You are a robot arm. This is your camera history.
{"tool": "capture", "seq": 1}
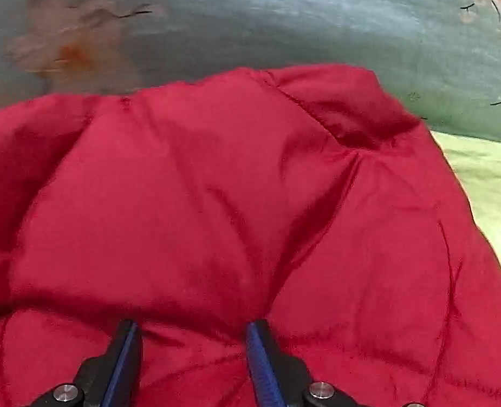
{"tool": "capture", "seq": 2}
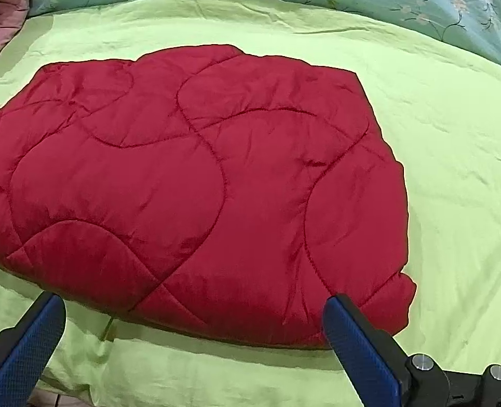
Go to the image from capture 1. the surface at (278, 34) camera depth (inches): 7.3
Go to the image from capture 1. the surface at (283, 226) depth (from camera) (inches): 4.7
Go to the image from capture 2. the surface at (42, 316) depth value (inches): 3.4
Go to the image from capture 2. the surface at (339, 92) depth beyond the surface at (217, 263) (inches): 4.5
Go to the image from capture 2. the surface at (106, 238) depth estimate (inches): 8.5
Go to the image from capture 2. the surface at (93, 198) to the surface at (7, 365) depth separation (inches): 6.5
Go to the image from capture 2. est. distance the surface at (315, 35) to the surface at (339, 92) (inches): 12.0
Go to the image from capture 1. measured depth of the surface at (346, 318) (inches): 4.3
